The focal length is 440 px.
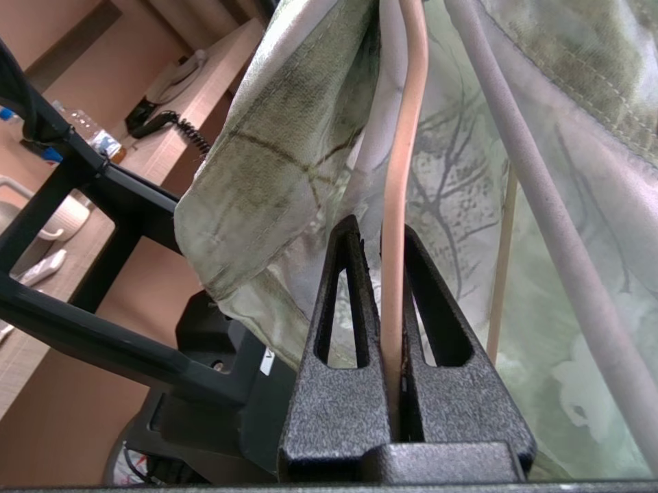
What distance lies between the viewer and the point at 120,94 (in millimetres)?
1256

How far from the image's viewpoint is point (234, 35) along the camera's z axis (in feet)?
4.222

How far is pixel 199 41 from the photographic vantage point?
138.2 centimetres

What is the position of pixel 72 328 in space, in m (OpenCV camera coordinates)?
(-0.120, 0.038, 0.208)

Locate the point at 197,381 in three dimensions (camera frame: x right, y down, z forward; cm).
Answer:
(-6.8, 7.0, 23.0)

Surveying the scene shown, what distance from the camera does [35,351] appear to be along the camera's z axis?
73.6 cm

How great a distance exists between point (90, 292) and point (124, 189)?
0.203 ft

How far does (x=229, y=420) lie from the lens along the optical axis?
24.1cm

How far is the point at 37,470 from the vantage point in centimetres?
101.8

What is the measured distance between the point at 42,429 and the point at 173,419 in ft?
3.332

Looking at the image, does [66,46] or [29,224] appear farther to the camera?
[66,46]

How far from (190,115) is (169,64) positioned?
46.1cm

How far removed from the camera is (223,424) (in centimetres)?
24.3

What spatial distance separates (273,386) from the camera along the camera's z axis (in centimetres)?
26.3

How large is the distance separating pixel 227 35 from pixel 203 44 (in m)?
0.092

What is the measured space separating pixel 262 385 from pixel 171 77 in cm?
131.8

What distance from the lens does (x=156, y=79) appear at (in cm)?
134.5

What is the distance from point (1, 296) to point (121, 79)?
4.117 ft

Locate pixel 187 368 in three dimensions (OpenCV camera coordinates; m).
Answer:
(-0.073, 0.063, 0.229)
